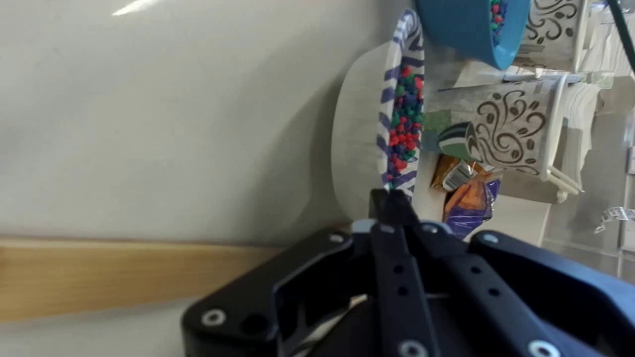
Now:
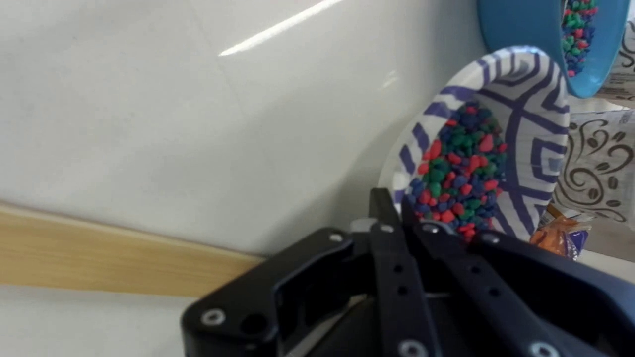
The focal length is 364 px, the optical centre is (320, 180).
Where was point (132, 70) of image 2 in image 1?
[120, 80]
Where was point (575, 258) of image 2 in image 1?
[493, 204]
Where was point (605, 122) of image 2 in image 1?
[522, 92]
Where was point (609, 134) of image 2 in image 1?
[527, 103]
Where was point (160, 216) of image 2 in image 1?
[161, 224]
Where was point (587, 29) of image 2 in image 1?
[501, 5]
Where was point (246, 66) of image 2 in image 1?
[225, 64]
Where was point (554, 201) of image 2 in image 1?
[483, 160]
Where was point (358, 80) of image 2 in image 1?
[322, 66]
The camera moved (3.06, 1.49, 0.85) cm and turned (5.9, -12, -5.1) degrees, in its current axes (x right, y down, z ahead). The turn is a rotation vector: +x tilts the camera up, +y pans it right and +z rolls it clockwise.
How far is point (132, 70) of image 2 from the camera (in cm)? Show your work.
Same point in image 1: (120, 80)
Lens distortion: small
With the camera's turn undone = (120, 80) rotated by (-5.9, 12, 5.1) degrees = (220, 114)
Shift in x = 220 - 132 = 88 px
Pixels from centre = 220 - 320 = -100 px
Depth = (focal length × move right - pixels from centre × move ahead) / shift = (364 × 3.06 - (-100) × 0.85) / 88 = (1113.84 - (-85)) / 88 = 1198.84 / 88 = 13.6 cm
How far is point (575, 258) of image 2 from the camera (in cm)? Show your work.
Same point in image 1: (493, 204)
Lens distortion: small
With the camera's turn undone = (493, 204) rotated by (-5.9, 12, 5.1) degrees = (597, 270)
Shift in x = 597 - 575 = 22 px
Pixels from centre = 597 - 320 = 277 px
Depth = (focal length × move right - pixels from centre × move ahead) / shift = (364 × 3.06 - 277 × 0.85) / 22 = (1113.84 - 235.45) / 22 = 878.39 / 22 = 39.9 cm
